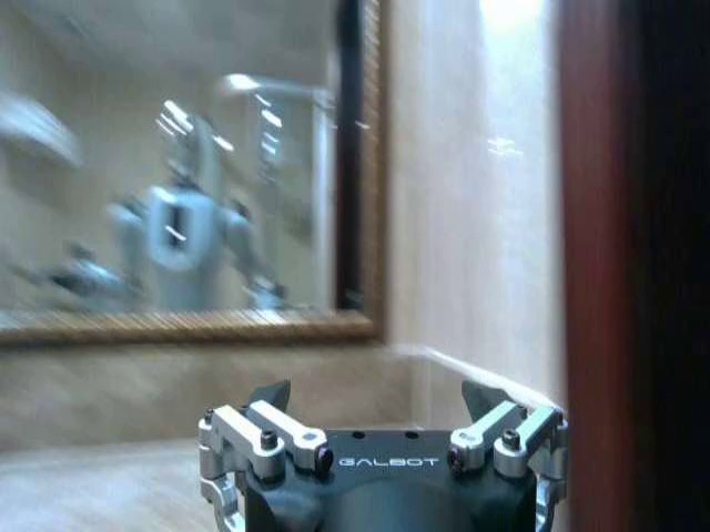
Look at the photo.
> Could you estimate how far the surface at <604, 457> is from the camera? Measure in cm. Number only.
34.2
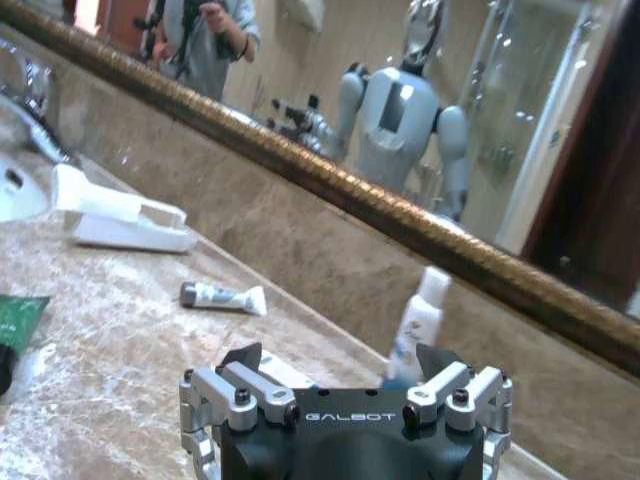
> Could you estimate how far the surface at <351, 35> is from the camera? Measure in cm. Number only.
232.5
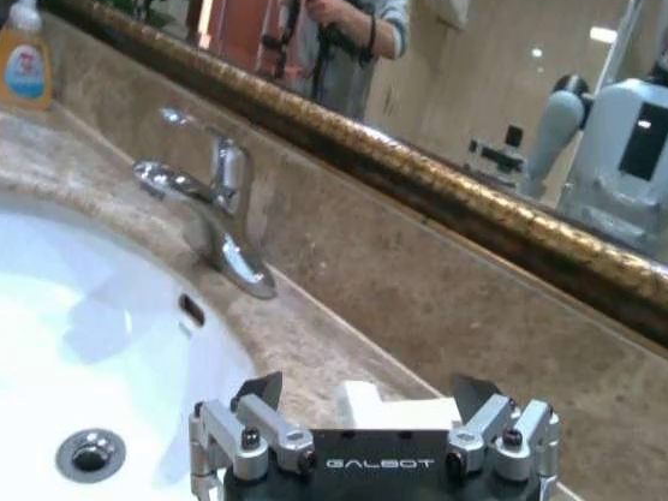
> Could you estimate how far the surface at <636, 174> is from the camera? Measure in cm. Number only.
84.1
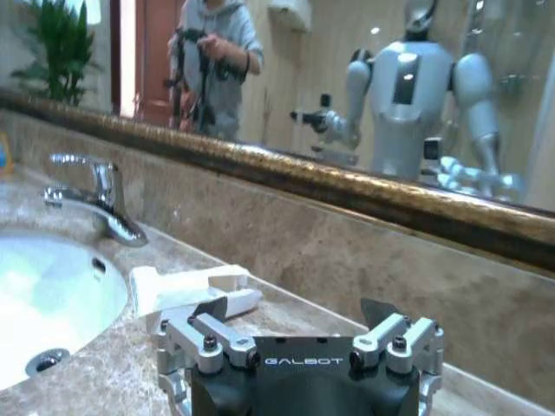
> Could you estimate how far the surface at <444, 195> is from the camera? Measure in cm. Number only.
35.9
